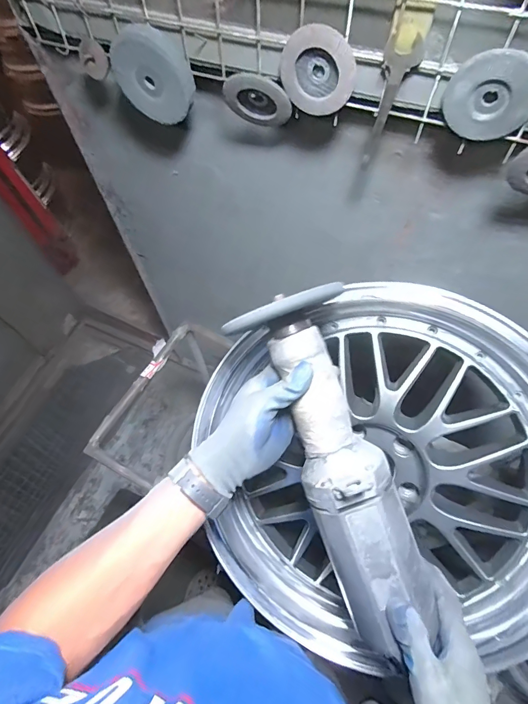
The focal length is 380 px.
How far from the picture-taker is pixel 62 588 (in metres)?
0.336

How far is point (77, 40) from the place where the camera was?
0.563 m

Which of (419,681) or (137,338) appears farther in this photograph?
(137,338)

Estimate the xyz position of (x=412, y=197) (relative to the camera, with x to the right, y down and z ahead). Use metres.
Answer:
(0.234, -0.244, 0.605)

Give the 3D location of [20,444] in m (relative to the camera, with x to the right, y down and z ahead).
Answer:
(-0.857, 0.326, 1.348)

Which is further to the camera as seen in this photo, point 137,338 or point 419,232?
point 137,338

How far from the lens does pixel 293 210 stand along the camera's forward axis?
72.0 centimetres

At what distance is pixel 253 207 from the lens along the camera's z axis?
0.745m

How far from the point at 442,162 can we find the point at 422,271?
210mm

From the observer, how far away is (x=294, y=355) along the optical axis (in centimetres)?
41.6

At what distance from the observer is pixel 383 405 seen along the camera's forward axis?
513 mm

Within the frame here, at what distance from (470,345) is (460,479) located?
17.2cm

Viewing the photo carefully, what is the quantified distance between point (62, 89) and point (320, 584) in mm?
934

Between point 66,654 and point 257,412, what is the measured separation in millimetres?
257

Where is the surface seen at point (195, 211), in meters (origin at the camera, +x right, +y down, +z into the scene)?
(-0.145, -0.299, 0.815)

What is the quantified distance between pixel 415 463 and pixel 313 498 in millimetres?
194

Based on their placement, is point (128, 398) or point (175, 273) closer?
point (128, 398)

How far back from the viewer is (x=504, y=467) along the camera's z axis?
2.117 feet

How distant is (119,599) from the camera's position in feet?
1.141

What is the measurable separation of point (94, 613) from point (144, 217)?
790 millimetres

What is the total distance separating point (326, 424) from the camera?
414 millimetres

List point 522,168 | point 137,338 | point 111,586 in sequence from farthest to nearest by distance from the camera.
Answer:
1. point 137,338
2. point 522,168
3. point 111,586

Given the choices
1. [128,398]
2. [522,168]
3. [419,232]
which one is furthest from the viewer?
[128,398]
